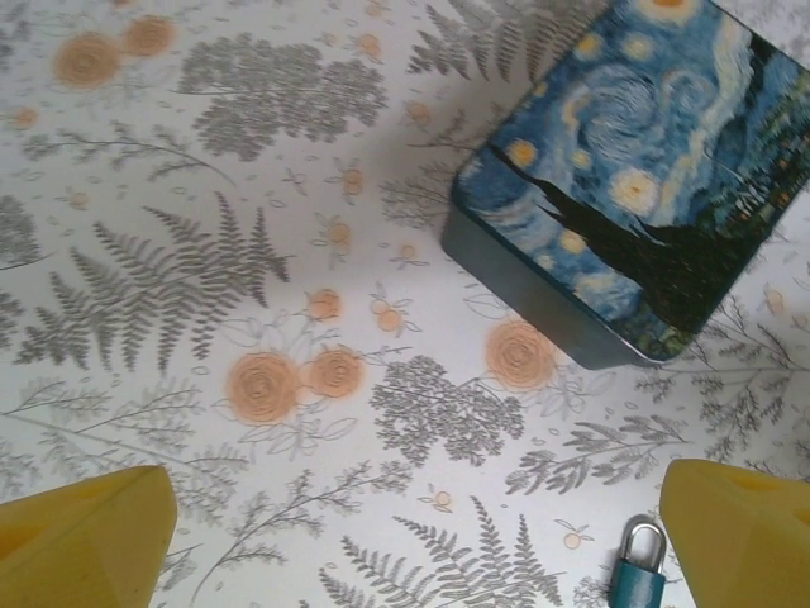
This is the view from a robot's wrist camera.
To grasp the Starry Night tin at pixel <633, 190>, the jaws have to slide right.
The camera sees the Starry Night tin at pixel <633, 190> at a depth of twenty-three centimetres.
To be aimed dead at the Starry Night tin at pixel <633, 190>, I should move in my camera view up.
